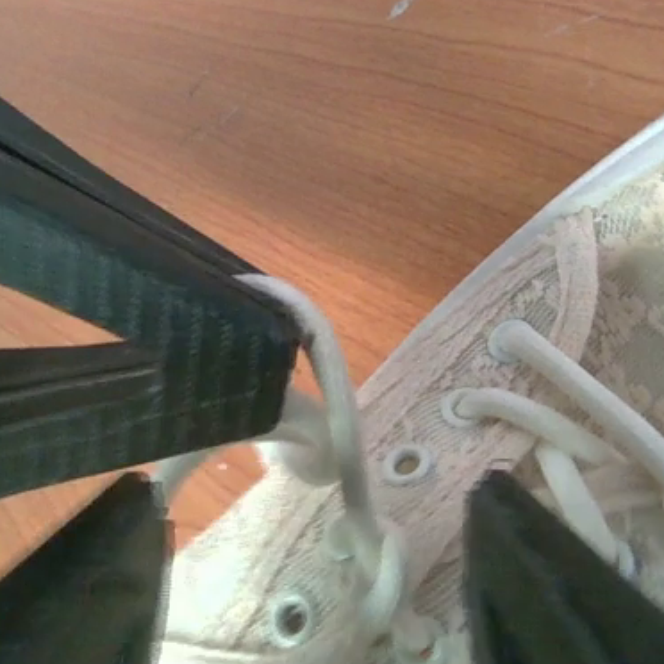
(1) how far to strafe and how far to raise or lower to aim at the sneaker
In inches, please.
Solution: Right: 2.3 inches, then up: 0.2 inches
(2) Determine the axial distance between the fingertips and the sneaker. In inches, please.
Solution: 1.2 inches
